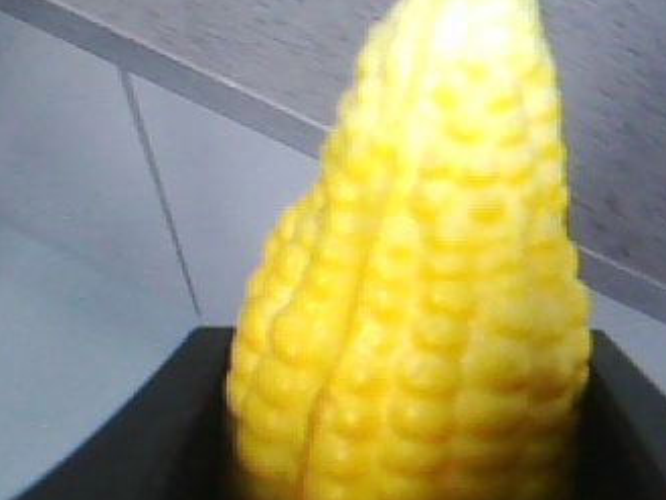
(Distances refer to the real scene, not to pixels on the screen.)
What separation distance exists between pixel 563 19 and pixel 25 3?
0.256 metres

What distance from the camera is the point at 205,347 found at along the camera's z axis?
11.1cm

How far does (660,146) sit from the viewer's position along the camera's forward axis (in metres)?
0.440

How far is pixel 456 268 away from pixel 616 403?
21 mm

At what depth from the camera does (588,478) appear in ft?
0.335

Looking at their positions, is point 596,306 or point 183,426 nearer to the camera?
point 183,426

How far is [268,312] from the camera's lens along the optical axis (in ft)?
0.341

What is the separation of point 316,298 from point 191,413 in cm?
1.6

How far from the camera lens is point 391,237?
0.095 metres

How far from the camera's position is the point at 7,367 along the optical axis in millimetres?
1189

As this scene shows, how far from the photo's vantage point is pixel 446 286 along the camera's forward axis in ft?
0.307

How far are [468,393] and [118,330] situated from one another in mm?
1140

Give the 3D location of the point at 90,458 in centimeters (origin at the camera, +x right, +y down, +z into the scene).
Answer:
(-2.0, 1.7, 8.9)

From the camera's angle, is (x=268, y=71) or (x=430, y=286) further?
(x=268, y=71)

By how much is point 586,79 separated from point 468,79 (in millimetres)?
374

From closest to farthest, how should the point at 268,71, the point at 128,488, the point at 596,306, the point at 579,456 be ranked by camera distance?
1. the point at 128,488
2. the point at 579,456
3. the point at 268,71
4. the point at 596,306

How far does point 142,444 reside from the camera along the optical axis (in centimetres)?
9.1

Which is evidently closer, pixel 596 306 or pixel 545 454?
pixel 545 454

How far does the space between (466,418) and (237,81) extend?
0.371 metres

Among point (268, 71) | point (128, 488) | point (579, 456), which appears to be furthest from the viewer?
point (268, 71)

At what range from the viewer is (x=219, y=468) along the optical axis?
105 millimetres

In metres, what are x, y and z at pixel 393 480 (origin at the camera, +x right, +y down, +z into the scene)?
(0.006, 0.021, 0.094)

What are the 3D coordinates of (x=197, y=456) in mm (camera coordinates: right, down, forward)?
(-12, 19, 95)
